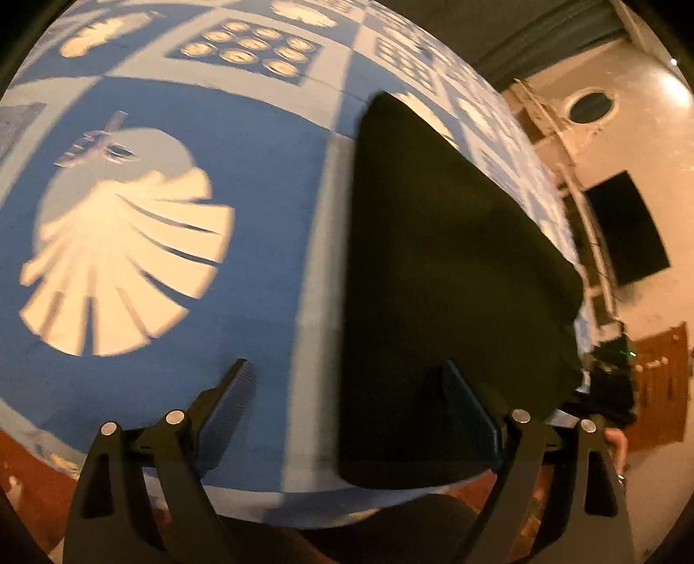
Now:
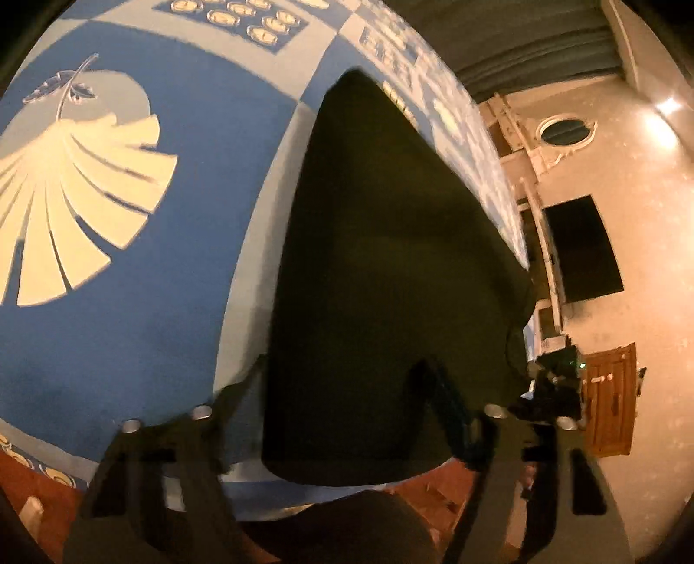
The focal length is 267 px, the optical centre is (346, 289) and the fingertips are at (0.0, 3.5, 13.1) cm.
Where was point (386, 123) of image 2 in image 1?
[416, 142]
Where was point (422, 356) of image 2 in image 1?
[467, 363]
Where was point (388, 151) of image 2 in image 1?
[426, 166]
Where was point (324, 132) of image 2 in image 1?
[361, 161]
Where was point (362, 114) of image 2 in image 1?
[392, 137]
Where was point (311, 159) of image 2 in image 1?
[353, 189]
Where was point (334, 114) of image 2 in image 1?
[366, 141]
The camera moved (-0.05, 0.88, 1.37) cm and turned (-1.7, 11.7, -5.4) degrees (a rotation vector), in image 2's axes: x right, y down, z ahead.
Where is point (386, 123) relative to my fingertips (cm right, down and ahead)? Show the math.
In image 1: (416, 142)
Lens distortion: too large to triangulate
Depth: about 15.5 cm
Right of the camera: about 2.7 cm
Down from the camera: about -11.3 cm
From the fingertips = (right, down, depth) - fingertips = (2.7, -11.3, 15.5) - (0.0, 3.5, 13.1) = (2.7, -14.8, 2.4) cm
Would closing now pinch that exact spot? no
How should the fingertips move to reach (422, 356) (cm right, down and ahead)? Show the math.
In image 1: (467, 363)
Lens distortion: too large to triangulate
Depth: about 13.9 cm
Right of the camera: about 4.1 cm
Down from the camera: about 3.7 cm
From the fingertips = (right, down, depth) - fingertips = (4.1, 3.7, 13.9) - (0.0, 3.5, 13.1) = (4.1, 0.2, 0.8) cm
Would closing now pinch that exact spot? maybe
